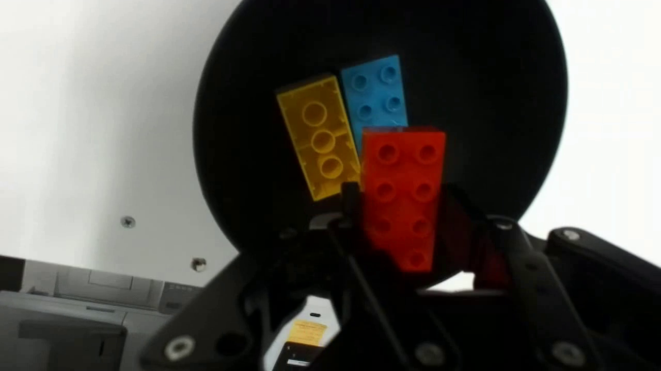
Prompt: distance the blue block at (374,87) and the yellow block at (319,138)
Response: Approximately 39 millimetres.

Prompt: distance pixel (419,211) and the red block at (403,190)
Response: Approximately 12 millimetres.

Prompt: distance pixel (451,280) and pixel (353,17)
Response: Approximately 205 millimetres.

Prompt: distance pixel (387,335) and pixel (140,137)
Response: Approximately 193 millimetres.

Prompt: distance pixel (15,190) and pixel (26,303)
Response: Approximately 874 millimetres.

